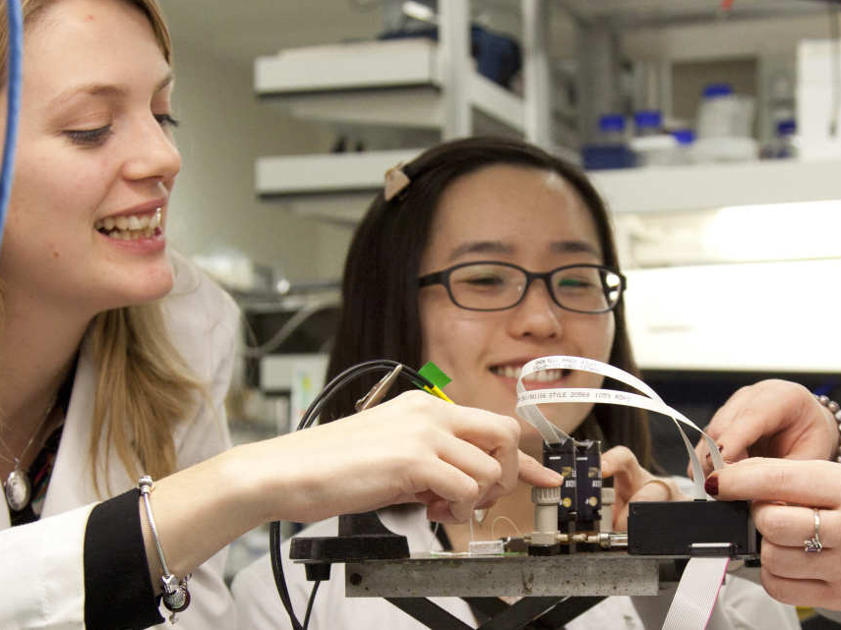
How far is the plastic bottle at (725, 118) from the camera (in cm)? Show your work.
Opposite edges: (723, 83), (723, 163)
True size: about 18.6 cm
Apparent size = 163 - 83 = 80 px
Focal length: about 1310 px
Depth = focal length * true size / apparent size = 1310 * 18.6 / 80 = 304.6 cm
